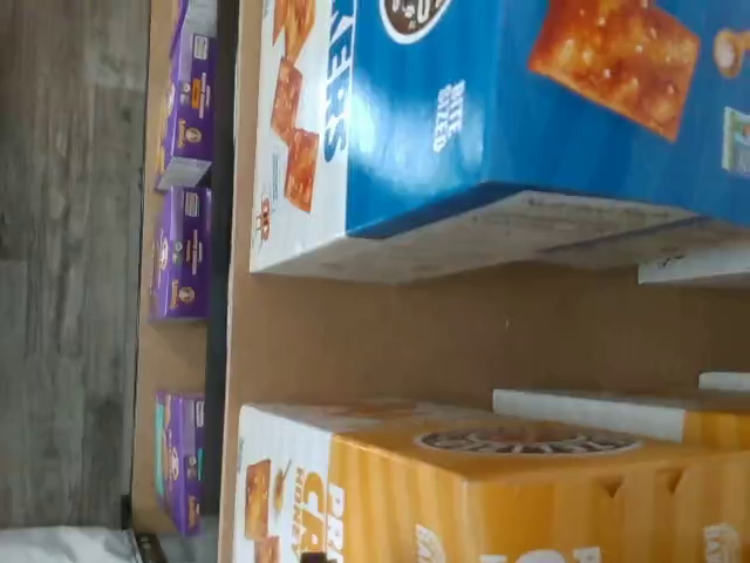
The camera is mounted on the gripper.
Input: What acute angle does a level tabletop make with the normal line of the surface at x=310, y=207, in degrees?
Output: about 1°
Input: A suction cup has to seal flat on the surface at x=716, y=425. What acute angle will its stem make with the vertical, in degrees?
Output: about 87°
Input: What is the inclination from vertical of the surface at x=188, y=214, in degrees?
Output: about 89°
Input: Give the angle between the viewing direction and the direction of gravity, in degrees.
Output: about 23°
